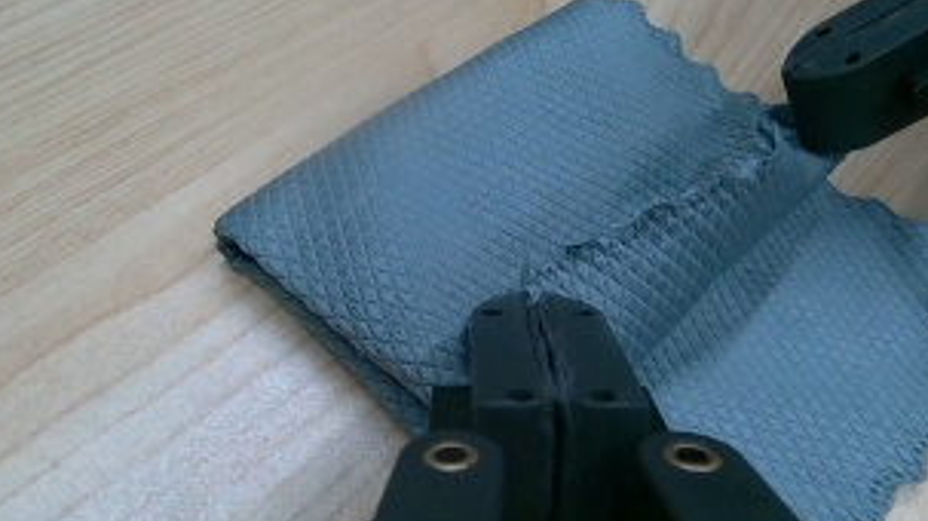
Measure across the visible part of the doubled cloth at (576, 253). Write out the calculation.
Real size ≈ 11.7 cm
Edge pixels: (376, 116), (907, 480)
Size in pixels = sqrt((907 - 376)^2 + (480 - 116)^2) = 644 px
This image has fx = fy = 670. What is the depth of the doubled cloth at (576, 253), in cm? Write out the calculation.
Depth = focal length * real size / size in pixels = 670 * 11.7 / 644 = 12.2 cm
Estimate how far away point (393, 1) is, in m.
0.191
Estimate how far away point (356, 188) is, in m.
0.120
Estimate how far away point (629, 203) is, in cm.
13.1
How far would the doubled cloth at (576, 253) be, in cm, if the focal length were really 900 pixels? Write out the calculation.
Depth = focal length * real size / size in pixels = 900 * 11.7 / 644 = 16.4 cm
